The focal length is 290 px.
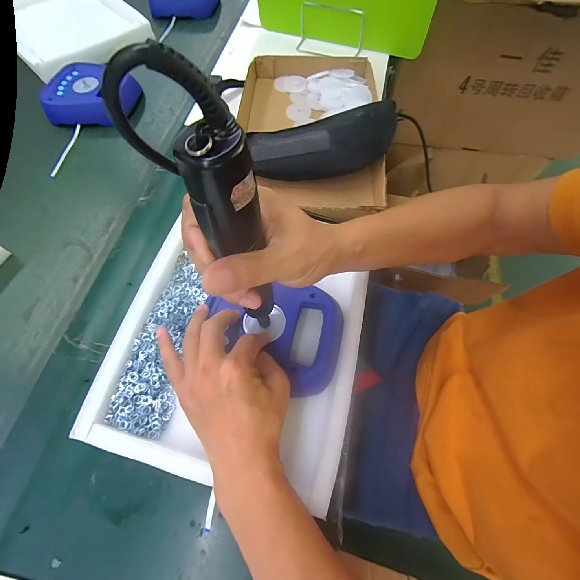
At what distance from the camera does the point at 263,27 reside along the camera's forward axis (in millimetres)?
746

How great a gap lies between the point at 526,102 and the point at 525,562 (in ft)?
3.665

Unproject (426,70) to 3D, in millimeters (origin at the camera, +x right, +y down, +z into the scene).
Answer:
(385, -617, 834)

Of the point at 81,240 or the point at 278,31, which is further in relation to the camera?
the point at 278,31

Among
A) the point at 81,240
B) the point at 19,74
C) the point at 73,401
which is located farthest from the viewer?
the point at 19,74

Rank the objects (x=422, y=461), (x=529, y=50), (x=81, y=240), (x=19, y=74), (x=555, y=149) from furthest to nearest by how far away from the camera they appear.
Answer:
1. (x=555, y=149)
2. (x=529, y=50)
3. (x=19, y=74)
4. (x=81, y=240)
5. (x=422, y=461)

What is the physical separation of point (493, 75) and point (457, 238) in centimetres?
81.6

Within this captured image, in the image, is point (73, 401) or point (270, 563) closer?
point (270, 563)

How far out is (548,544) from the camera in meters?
0.252

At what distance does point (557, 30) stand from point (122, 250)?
110.6 cm

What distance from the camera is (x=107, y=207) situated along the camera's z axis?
528 mm

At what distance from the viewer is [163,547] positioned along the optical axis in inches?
12.29

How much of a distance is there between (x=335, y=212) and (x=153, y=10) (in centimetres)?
82.8

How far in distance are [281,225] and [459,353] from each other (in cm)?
38.7

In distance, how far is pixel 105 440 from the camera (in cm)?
31.9

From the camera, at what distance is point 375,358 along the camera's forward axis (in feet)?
2.064

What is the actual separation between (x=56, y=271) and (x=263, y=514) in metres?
0.464

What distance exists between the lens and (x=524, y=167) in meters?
1.030

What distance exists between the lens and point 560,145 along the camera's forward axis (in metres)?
0.953

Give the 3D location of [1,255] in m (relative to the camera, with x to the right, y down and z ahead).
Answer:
(-0.458, -0.055, 0.468)

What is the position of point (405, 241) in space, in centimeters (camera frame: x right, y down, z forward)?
(12.3, -5.2, 31.3)

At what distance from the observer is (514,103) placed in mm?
881

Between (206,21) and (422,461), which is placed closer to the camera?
(422,461)
